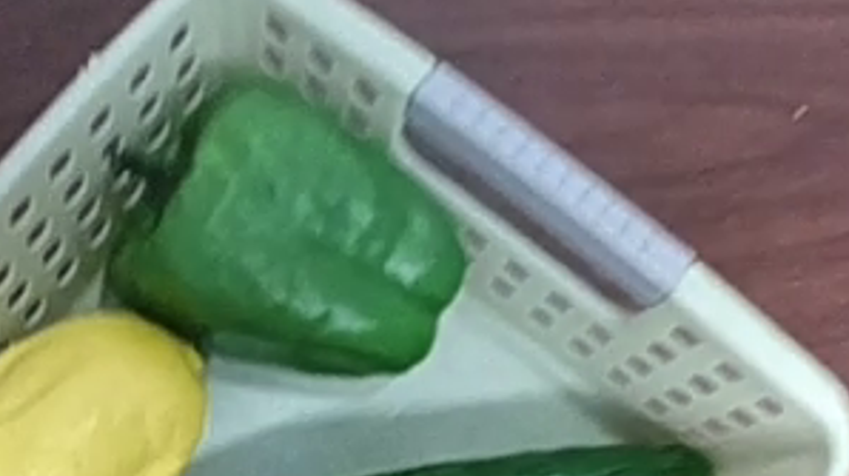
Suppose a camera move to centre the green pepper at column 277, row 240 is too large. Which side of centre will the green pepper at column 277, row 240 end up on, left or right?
right

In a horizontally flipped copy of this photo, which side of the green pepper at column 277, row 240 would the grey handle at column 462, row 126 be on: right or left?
left

